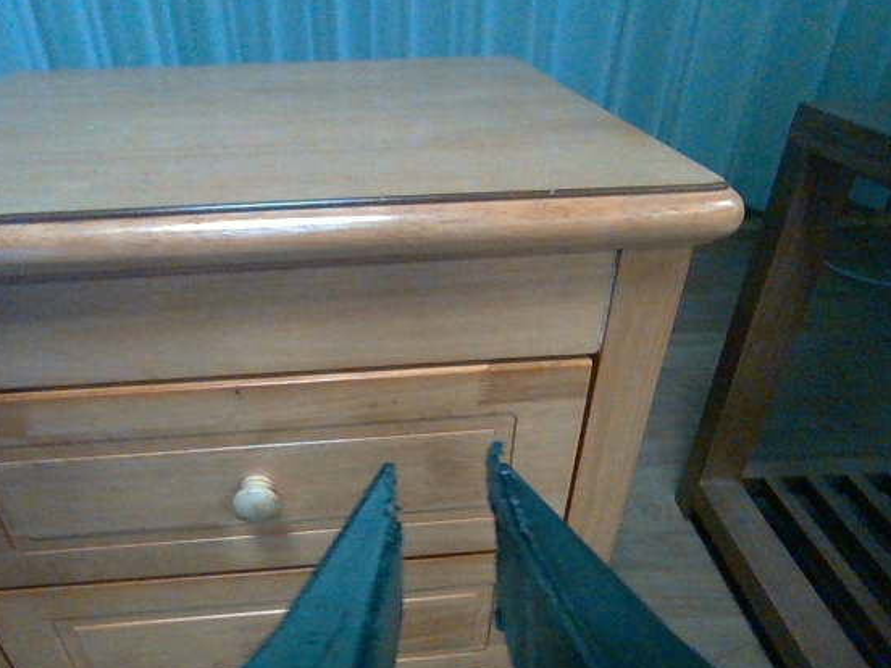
the like drawer @ column 218, row 636 distance along gripper axis = 0.198 m
